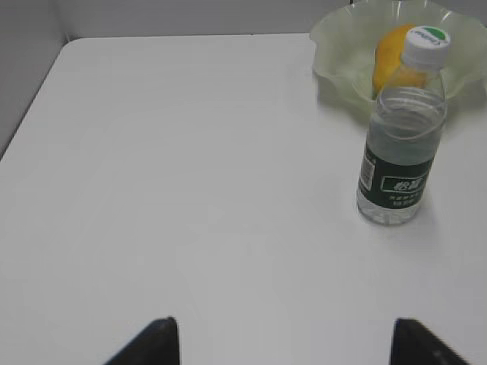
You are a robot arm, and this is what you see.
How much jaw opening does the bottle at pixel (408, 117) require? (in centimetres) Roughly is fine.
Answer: 5cm
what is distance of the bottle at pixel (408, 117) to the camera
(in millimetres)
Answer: 364mm
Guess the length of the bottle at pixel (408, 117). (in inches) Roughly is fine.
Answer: 7in
